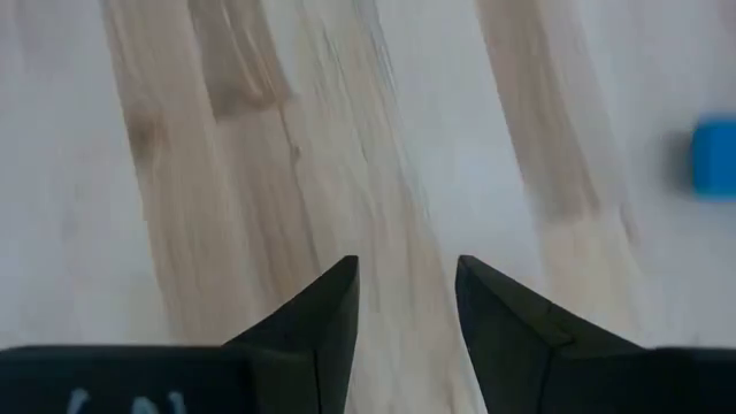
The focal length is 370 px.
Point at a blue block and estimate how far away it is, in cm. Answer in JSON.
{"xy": [715, 158], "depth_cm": 14.3}
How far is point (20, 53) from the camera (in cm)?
18.4
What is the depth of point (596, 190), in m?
0.16
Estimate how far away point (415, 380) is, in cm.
16.6
